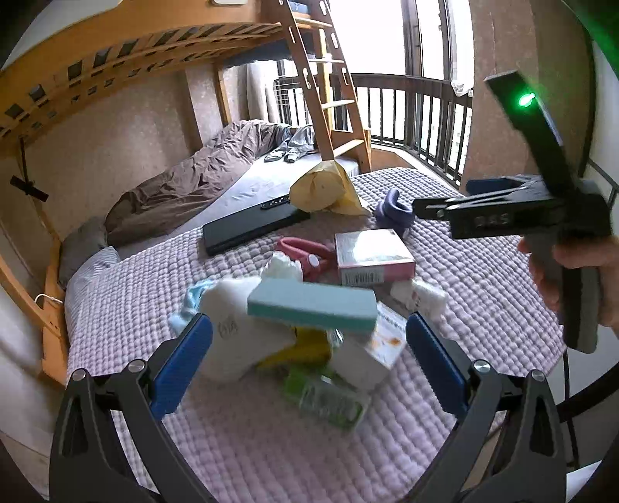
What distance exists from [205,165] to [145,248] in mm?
830

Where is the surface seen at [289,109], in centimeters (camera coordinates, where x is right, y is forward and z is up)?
(-19.2, 234.6, 162.6)

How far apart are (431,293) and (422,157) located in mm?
1834

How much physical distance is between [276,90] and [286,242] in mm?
2667

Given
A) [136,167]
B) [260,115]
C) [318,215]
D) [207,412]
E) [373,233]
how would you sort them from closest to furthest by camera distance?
[207,412]
[373,233]
[318,215]
[136,167]
[260,115]

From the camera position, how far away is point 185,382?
0.08 m

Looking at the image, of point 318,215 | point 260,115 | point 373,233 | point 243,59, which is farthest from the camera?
point 260,115

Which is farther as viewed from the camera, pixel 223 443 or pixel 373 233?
pixel 373 233

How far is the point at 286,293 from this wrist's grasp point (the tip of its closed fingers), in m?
0.04

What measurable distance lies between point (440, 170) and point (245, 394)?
178.0cm

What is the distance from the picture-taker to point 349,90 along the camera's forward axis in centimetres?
120.8

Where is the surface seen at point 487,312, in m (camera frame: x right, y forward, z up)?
(0.192, 0.196, -0.063)

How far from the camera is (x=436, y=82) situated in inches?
45.01

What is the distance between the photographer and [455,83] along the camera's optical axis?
91.6 centimetres

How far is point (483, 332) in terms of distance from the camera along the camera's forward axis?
0.593 feet

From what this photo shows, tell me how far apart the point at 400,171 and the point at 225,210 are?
1006 millimetres

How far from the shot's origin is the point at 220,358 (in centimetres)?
16.9

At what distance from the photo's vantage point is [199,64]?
5.082 ft

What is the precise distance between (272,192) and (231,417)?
124.7 centimetres

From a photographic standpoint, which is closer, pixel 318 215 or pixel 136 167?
pixel 318 215

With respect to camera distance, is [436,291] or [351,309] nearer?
[351,309]

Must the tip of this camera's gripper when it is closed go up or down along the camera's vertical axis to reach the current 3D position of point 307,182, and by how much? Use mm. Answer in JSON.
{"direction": "up", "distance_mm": 123}

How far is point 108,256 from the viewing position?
0.90m

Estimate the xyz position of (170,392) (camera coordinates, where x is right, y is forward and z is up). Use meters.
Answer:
(-0.049, 0.065, -0.050)

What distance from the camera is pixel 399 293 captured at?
214 mm

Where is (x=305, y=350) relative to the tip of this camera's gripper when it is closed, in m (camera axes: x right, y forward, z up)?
(-0.001, 0.039, -0.038)

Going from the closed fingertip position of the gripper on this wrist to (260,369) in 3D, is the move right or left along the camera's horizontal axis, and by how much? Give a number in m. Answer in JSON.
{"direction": "left", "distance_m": 0.038}
